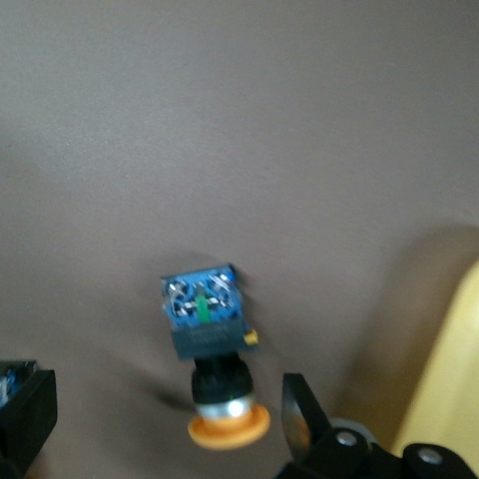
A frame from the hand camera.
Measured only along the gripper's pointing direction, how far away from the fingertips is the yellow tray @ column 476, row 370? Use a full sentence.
The along-axis distance from the fingertips to the yellow tray @ column 476, row 370 works out to 2.5 centimeters.
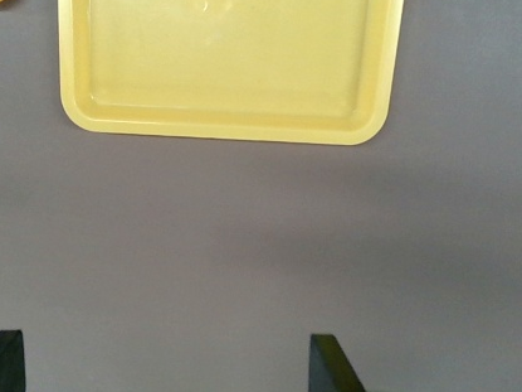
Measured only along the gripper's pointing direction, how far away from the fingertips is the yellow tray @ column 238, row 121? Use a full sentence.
The along-axis distance from the fingertips to the yellow tray @ column 238, row 121 works out to 36.5 centimeters.
